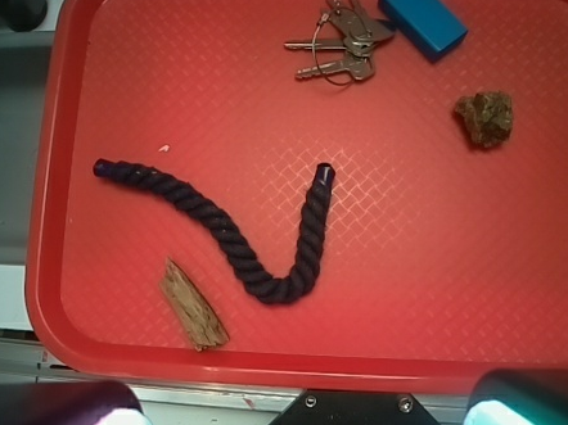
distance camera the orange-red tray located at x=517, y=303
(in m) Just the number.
0.274
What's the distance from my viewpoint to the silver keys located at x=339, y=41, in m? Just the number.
0.313
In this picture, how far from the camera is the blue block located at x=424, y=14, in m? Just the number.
0.303
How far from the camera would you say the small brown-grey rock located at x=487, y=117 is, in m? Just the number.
0.275
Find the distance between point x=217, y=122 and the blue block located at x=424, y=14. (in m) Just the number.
0.164
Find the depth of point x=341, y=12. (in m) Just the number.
0.316
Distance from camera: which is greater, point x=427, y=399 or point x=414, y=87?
point x=414, y=87
